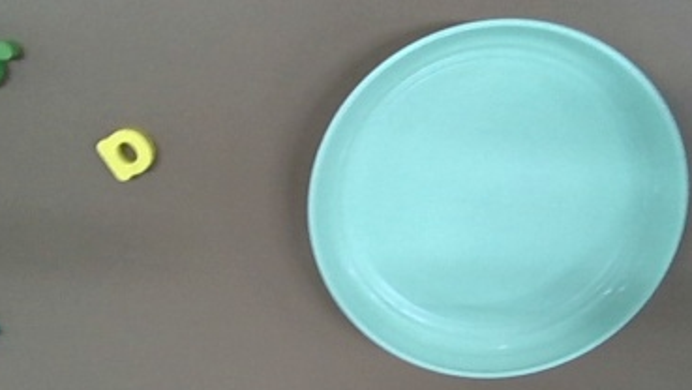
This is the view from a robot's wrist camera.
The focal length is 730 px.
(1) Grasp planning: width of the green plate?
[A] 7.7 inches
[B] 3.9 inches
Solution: A
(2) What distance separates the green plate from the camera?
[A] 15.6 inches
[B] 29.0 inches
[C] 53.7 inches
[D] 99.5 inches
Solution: A
